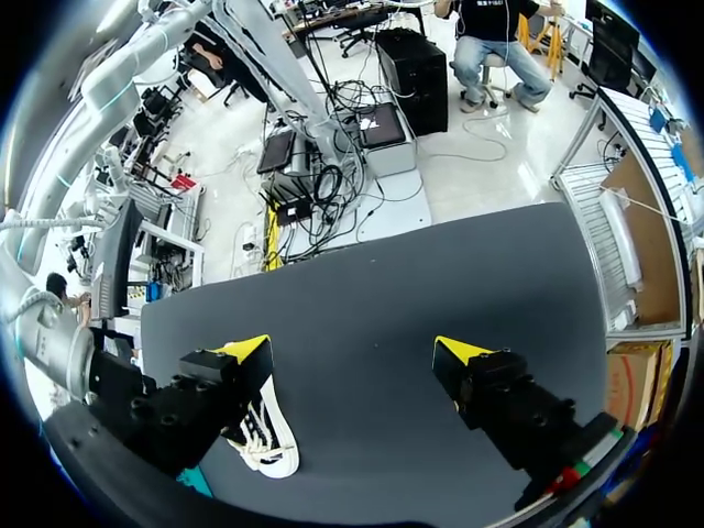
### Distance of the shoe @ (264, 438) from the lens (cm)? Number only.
25.6

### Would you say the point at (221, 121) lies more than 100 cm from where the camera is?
yes

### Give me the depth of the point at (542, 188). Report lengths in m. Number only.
0.962

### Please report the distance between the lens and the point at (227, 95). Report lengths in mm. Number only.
2497

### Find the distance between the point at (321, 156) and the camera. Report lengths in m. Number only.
1.198

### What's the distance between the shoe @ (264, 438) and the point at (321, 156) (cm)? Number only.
126.3

